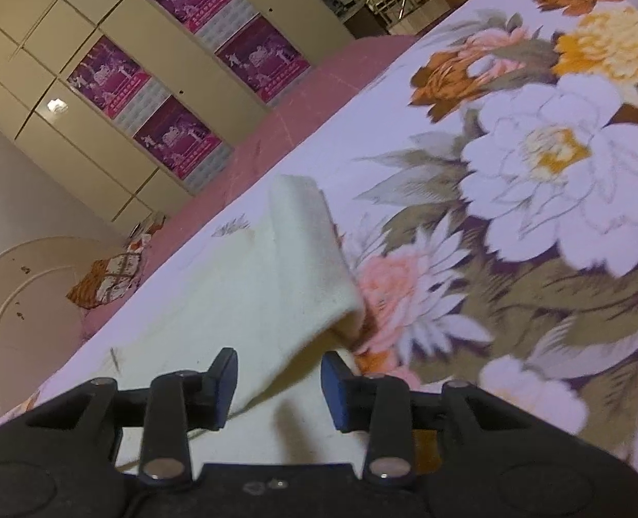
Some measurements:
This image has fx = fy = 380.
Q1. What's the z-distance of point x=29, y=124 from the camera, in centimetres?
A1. 195 centimeters

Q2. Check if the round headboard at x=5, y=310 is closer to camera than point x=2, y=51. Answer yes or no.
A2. yes

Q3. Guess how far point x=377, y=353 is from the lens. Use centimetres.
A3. 17 centimeters

